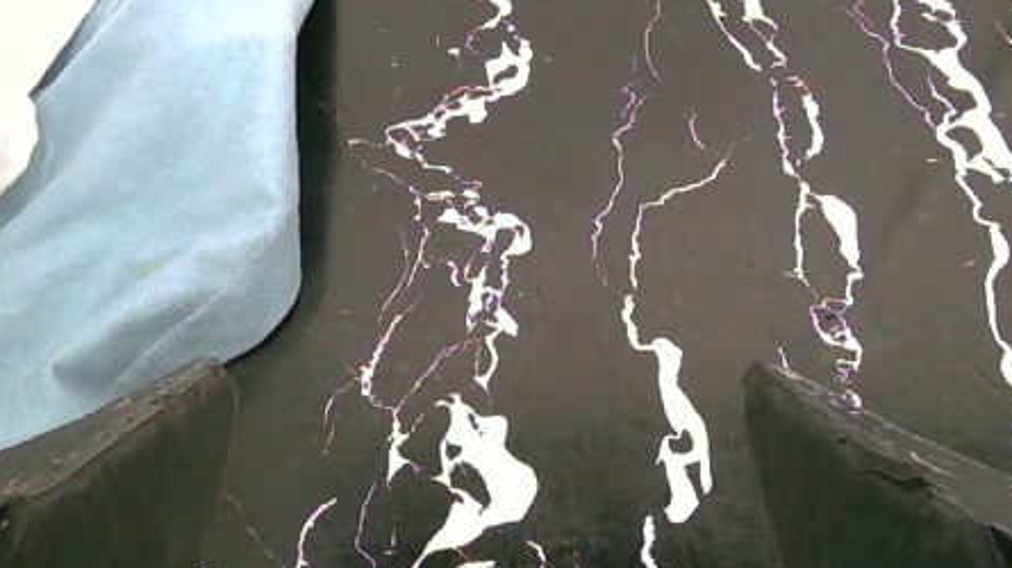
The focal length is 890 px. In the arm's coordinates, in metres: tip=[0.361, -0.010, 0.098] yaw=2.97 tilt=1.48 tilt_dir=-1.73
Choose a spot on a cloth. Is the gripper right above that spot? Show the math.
Cloth: at (139, 255)
Where the gripper would land: (529, 557)
Error right in the image ≈ -0.112 m
Error up in the image ≈ 0.084 m
Image right, in the arm's axes = (cos(yaw), sin(yaw)) = (cos(2.97), sin(2.97)) = (-0.985, 0.171)
Image up, in the arm's axes = (-sin(yaw), cos(yaw)) = (-0.171, -0.985)
Move = error right × image right + error up × image up = -0.112 × (-0.985, 0.171) + 0.084 × (-0.171, -0.985) = (0.096, -0.102) m
Target = tip + move = (0.361, -0.010) + (0.096, -0.102) = (0.457, -0.112) m
Distance to move = √(0.096² + (-0.102)²) = 0.140 m
Lined up (within 0.02 m)? 0.140 ≥ 0.02, so no
